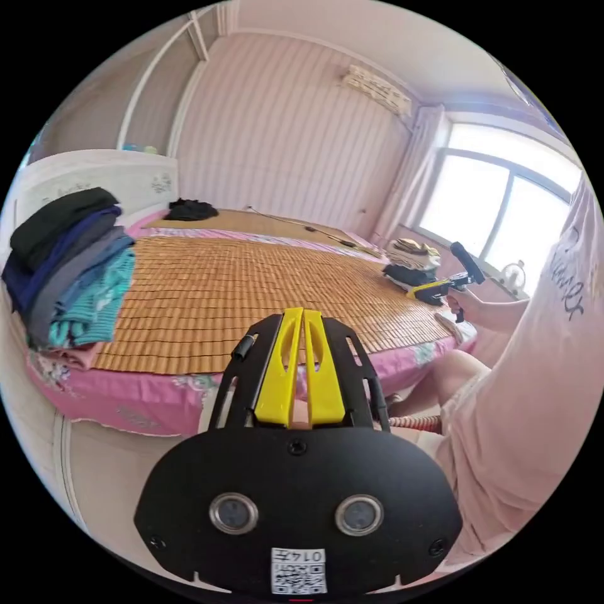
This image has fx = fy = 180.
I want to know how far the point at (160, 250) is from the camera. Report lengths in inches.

27.2 inches

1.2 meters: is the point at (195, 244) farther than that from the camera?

No

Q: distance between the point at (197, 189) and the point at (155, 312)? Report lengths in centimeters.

194.0 centimeters

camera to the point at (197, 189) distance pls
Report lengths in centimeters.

153.7 centimeters

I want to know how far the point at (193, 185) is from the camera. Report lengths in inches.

58.6 inches

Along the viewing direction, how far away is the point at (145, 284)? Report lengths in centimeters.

47.4 centimeters

